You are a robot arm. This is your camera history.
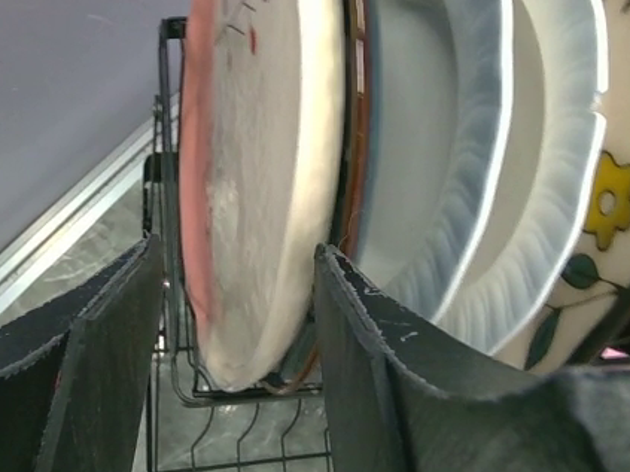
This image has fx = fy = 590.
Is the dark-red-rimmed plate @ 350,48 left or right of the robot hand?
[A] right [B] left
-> A
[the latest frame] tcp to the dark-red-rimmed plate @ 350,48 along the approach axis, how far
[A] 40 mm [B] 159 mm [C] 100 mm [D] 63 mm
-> A
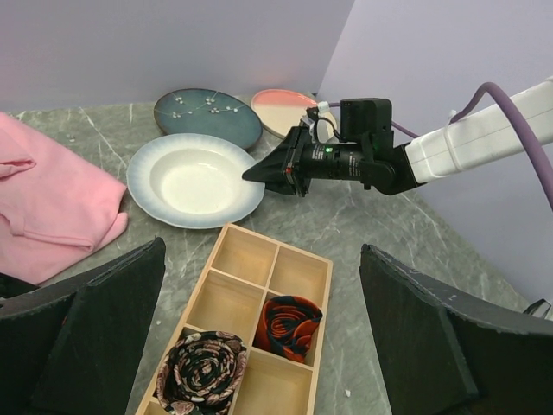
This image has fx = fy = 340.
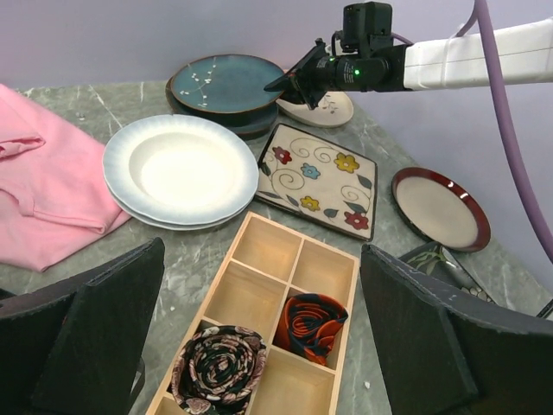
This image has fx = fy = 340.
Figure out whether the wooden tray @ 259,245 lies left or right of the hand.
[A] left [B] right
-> A
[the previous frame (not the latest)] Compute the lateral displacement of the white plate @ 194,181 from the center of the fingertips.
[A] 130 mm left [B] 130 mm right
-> A
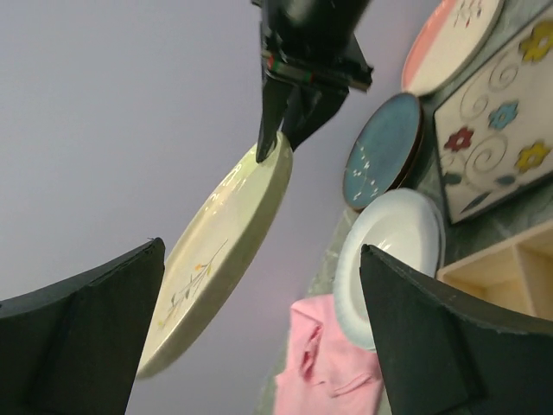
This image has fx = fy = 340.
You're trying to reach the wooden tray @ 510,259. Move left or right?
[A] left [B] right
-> B
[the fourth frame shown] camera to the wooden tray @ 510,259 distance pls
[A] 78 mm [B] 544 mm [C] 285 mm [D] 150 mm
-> C
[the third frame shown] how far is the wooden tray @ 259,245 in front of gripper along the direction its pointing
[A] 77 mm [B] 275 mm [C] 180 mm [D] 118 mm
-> C
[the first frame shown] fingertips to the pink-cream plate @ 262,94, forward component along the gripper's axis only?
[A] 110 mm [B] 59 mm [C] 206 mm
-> B
